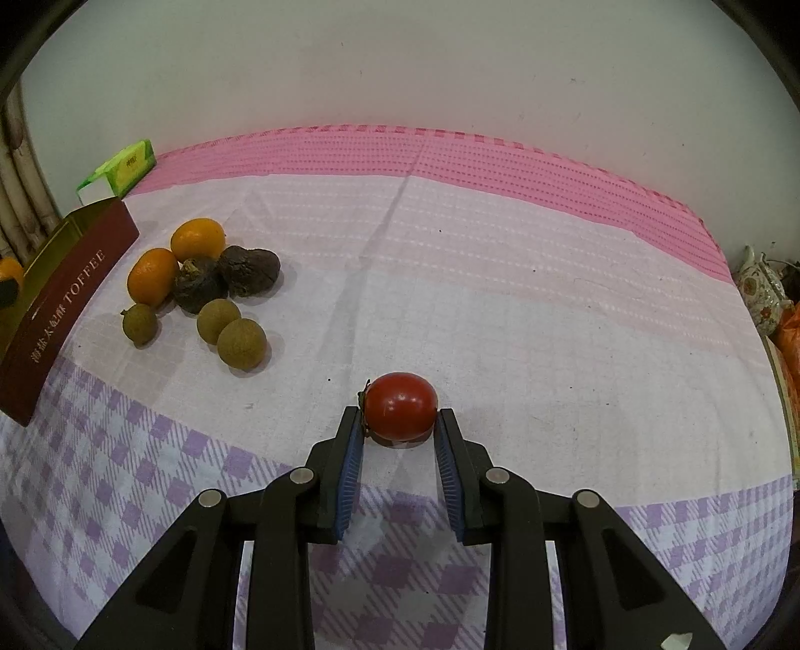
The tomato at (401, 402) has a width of 2.8 cm.
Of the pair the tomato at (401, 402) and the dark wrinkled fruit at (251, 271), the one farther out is the dark wrinkled fruit.
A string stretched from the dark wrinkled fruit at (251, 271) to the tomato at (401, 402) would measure 10.9 cm.
